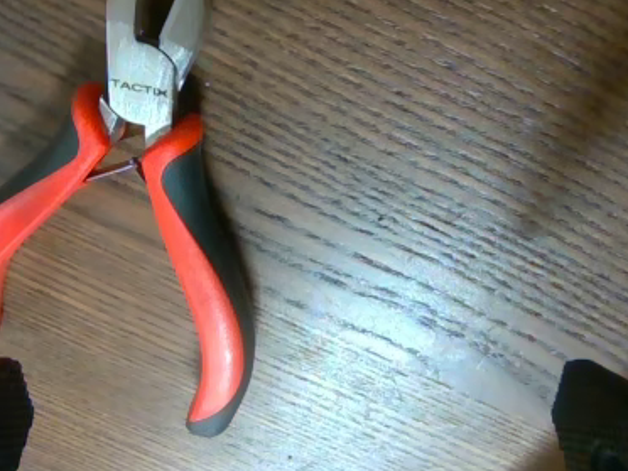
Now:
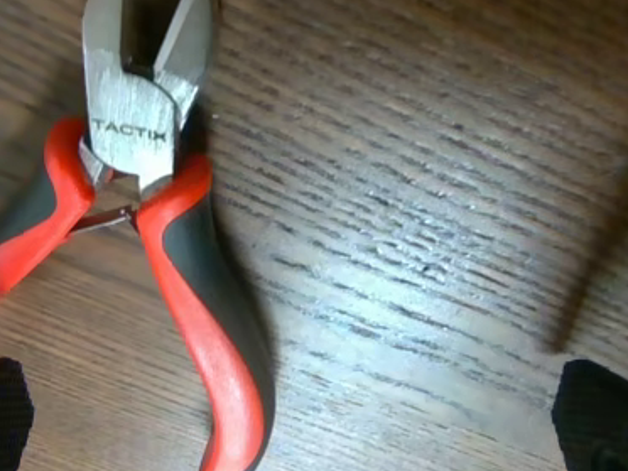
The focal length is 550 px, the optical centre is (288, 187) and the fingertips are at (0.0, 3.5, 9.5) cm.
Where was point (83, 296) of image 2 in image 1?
[94, 246]
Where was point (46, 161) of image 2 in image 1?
[73, 112]
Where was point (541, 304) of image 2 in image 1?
[478, 252]
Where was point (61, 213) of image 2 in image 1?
[82, 156]
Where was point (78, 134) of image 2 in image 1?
[99, 92]
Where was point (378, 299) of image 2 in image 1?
[342, 247]
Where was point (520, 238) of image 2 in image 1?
[456, 191]
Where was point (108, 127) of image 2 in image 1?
[123, 85]
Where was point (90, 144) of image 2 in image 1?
[108, 99]
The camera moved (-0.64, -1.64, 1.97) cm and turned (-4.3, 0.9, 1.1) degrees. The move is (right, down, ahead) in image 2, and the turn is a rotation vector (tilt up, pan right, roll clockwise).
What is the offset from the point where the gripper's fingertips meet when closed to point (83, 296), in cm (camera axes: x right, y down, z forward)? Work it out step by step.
In image 1: (94, 246)
Lens distortion: small
Without the rotation = (94, 246) rotated by (4.3, -0.9, -1.1) degrees = (86, 209)
Parallax in y = 209 − 296 = -87 px
Pixels from centre = 209 − 187 = 22 px
Depth = (focal length × move down − pixels from centre × move ahead) / parallax = (550 × (-1.64) − 22 × 1.97) / (-87) = (-902 − 43.34) / (-87) = -945.34 / (-87) = 10.9 cm
Right of the camera = (x − centre x) × depth / focal length = (83 − 288) × 10.9 / 550 = -4.1 cm
Down from the camera = (y − centre y) × depth / focal length = (296 − 187) × 10.9 / 550 = 2.2 cm
Offset = (right, down, depth) − fingertips = (-4.1, 2.2, 10.9) − (0.0, 3.5, 9.5) = (-4.1, -1.3, 1.4) cm
Between the fingers? no
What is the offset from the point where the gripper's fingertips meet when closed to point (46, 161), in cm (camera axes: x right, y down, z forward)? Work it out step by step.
In image 1: (73, 112)
Lens distortion: small
Without the rotation = (73, 112) rotated by (4.3, -0.9, -1.1) degrees = (58, 73)
Parallax in y = 73 − 161 = -88 px
Pixels from centre = 73 − 187 = -114 px
Depth = (focal length × move down − pixels from centre × move ahead) / parallax = (550 × (-1.64) − (-114) × 1.97) / (-88) = (-902 − (-224.58)) / (-88) = -677.42 / (-88) = 7.7 cm
Right of the camera = (x − centre x) × depth / focal length = (46 − 288) × 7.7 / 550 = -3.4 cm
Down from the camera = (y − centre y) × depth / focal length = (161 − 187) × 7.7 / 550 = -0.4 cm
Offset = (right, down, depth) − fingertips = (-3.4, -0.4, 7.7) − (0.0, 3.5, 9.5) = (-3.4, -3.9, -1.8) cm
Between the fingers? no
